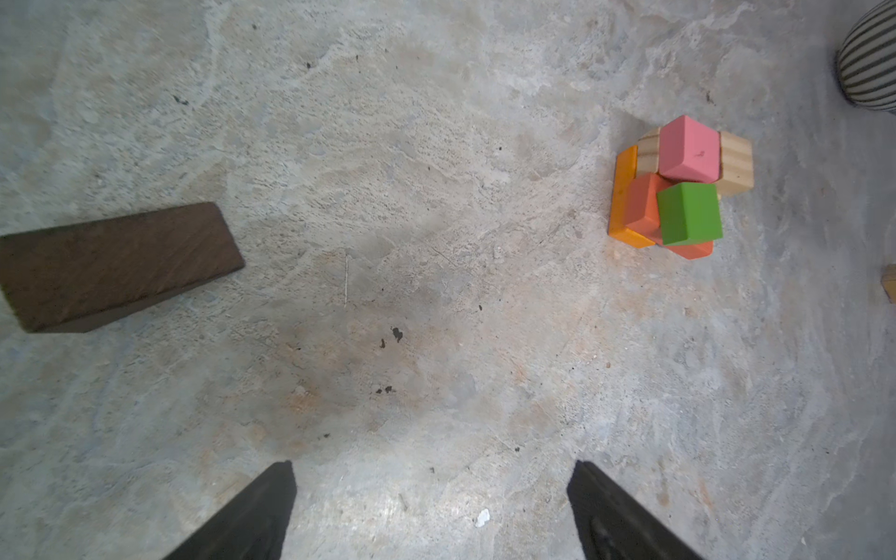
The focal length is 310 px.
To find the green cube at (689, 213) in the image after spotting the dark brown block at (115, 264), should I look left or right?
Answer:
right
Would the pink cube at (689, 147) have to shift left in the image to move horizontally toward the dark brown block at (115, 264)?
Answer:
yes
Suppose a grasp at the current spot misses the green cube at (689, 213). Seen from the camera, which side of the green cube at (689, 213) did the empty grasp land on, right or left?
Answer:
left
Which way must the camera pan, right or left, for the pink cube at (689, 147) to arrive at the middle of the frame?
Answer:
right
